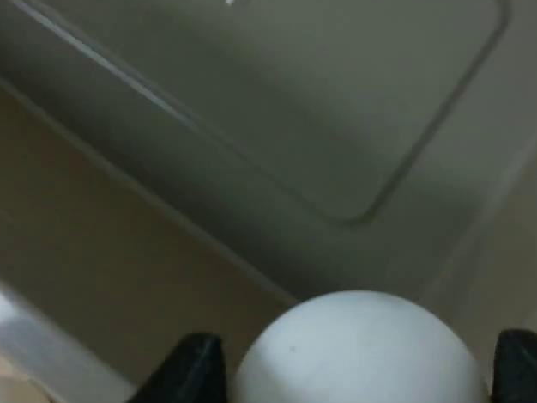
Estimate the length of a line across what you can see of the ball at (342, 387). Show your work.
True span ≈ 3.4 cm
Edge pixels: (232, 387), (485, 387)
Span in pixels = 485 − 232 = 253 px
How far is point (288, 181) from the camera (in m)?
0.264
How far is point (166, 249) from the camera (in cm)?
24.6
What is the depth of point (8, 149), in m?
0.248
